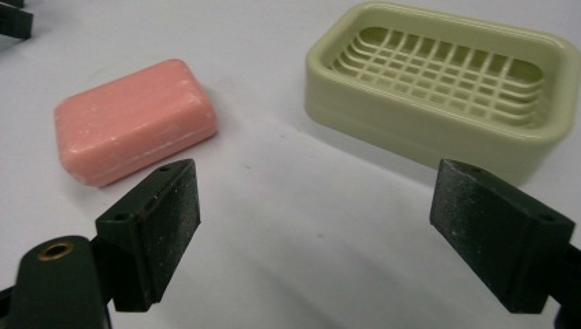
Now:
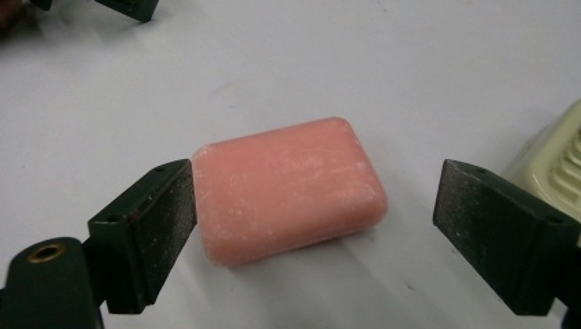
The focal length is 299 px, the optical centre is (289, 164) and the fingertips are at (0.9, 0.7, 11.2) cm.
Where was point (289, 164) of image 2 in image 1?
[128, 94]
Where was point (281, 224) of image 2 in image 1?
[121, 131]
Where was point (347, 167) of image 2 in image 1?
[175, 86]
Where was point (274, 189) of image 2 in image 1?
[116, 111]
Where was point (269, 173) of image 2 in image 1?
[114, 103]
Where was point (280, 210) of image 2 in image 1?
[120, 123]
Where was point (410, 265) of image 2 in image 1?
[247, 154]
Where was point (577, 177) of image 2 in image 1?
[356, 60]
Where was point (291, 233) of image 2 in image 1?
[131, 137]
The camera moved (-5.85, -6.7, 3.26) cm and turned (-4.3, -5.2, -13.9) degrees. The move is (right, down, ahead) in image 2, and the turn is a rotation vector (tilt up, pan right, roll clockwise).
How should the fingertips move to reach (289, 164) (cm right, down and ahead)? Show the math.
Same point in image 1: (128, 94)
Lens distortion: small
Corrected for the turn = (128, 94) rotated by (4.3, 5.2, 13.9) degrees = (181, 40)
Parallax in y = 40 - 164 = -124 px
Pixels from centre = 40 - 164 = -124 px
Depth = (focal length * move down - pixels from centre * move ahead) / parallax = (299 * (-6.7) - (-124) * 3.26) / (-124) = (-2003.3 - (-404.24)) / (-124) = -1599.06 / (-124) = 12.9 cm
Right of the camera = (x - centre x) * depth / focal length = (289 - 289) * 12.9 / 299 = 0.0 cm
Down from the camera = (y - centre y) * depth / focal length = (164 - 164) * 12.9 / 299 = 0.0 cm
Offset = (right, down, depth) - fingertips = (0.0, 0.0, 12.9) - (0.9, 0.7, 11.2) = (-0.9, -0.7, 1.7) cm
Is that point where the fingertips would close? no
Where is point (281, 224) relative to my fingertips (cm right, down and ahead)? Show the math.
Same point in image 1: (121, 131)
Lens distortion: small
Corrected for the turn = (121, 131) rotated by (4.3, 5.2, 13.9) degrees = (167, 75)
Parallax in y = 75 - 224 = -149 px
Pixels from centre = 75 - 164 = -89 px
Depth = (focal length * move down - pixels from centre * move ahead) / parallax = (299 * (-6.7) - (-89) * 3.26) / (-149) = (-2003.3 - (-290.14)) / (-149) = -1713.16 / (-149) = 11.5 cm
Right of the camera = (x - centre x) * depth / focal length = (281 - 289) * 11.5 / 299 = -0.3 cm
Down from the camera = (y - centre y) * depth / focal length = (224 - 164) * 11.5 / 299 = 2.3 cm
Offset = (right, down, depth) - fingertips = (-0.3, 2.3, 11.5) - (0.9, 0.7, 11.2) = (-1.2, 1.6, 0.3) cm
Is that point where the fingertips would close? maybe
